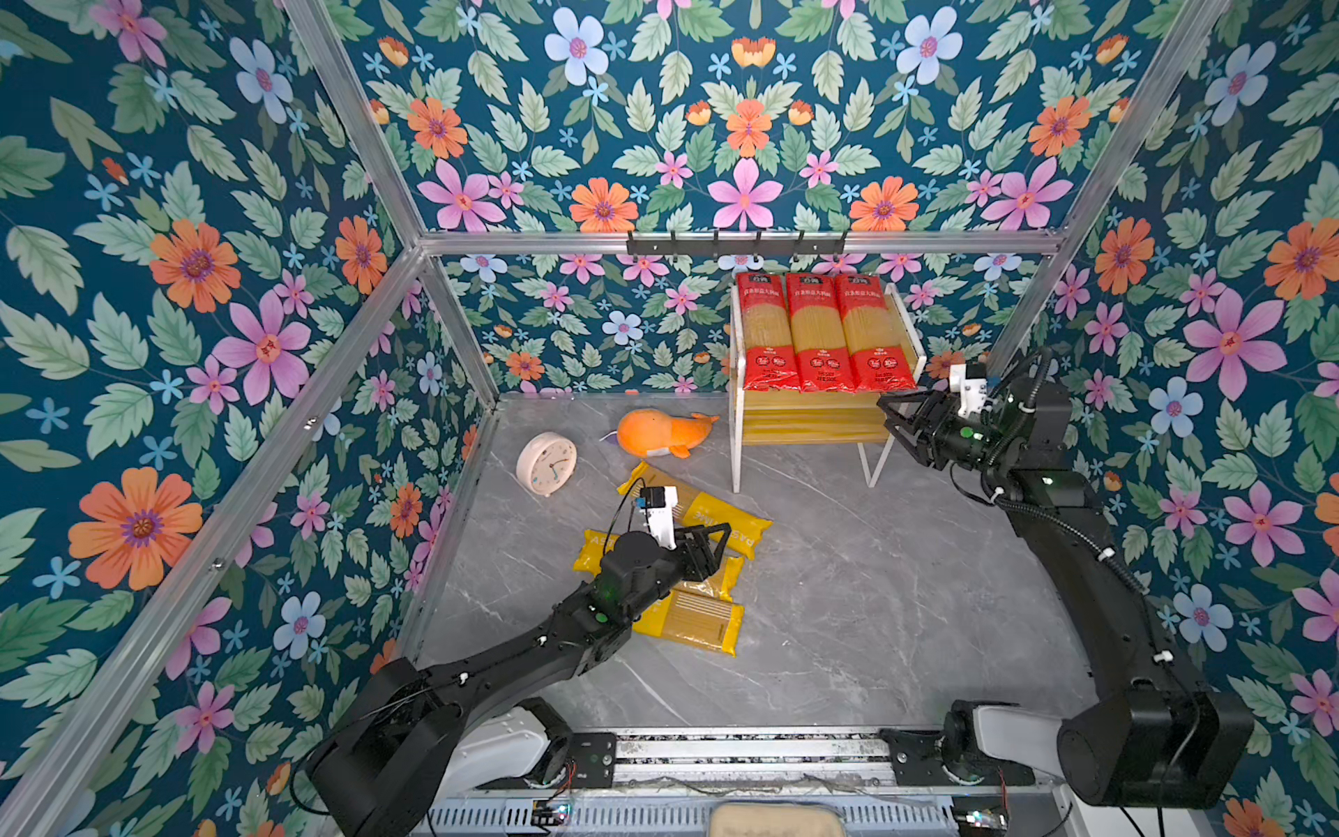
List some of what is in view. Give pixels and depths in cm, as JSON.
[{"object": "red spaghetti bag front", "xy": [770, 364], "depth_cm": 77.2}, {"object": "red spaghetti bag under", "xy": [816, 316], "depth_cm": 85.0}, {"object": "black hook rail", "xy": [672, 249], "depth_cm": 93.3}, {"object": "orange plush whale toy", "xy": [641, 432], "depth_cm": 107.5}, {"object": "round pink alarm clock", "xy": [547, 462], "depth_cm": 101.7}]
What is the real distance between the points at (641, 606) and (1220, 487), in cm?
79.5
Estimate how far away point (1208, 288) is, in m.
0.69
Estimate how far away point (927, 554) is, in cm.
97.0
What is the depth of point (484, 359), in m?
1.19
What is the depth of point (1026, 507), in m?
0.55
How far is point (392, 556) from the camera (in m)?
0.92
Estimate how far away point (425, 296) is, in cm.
101.7
